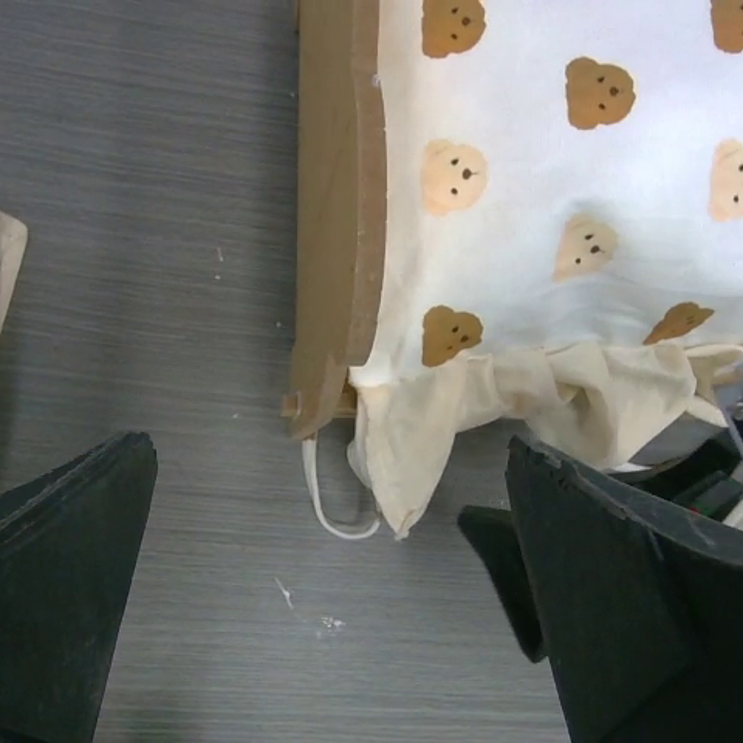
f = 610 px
| the cream bear-print cushion at pixel (612, 174) left or right of hand | right |
| forward distance from the fingertips along the approach axis to the cream bear-print cushion at pixel (612, 174) | 177mm |
